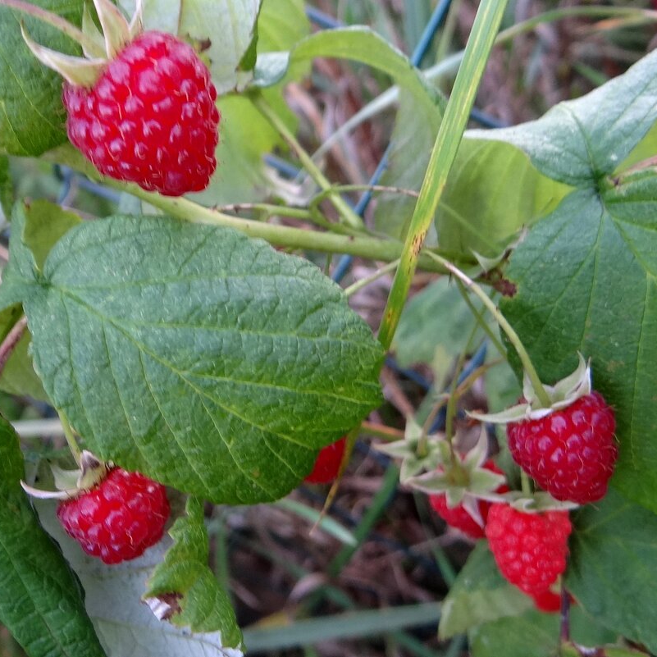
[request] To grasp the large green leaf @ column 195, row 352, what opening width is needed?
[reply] 3.7 centimetres.
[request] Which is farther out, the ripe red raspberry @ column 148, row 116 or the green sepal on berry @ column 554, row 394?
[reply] The green sepal on berry.
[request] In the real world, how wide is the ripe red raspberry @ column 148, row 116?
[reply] 2.0 centimetres.
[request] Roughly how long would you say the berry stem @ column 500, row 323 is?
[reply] 3.0 centimetres.
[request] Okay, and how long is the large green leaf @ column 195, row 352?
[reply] 5.4 centimetres.
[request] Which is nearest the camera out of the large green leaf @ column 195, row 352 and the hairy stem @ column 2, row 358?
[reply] The large green leaf.
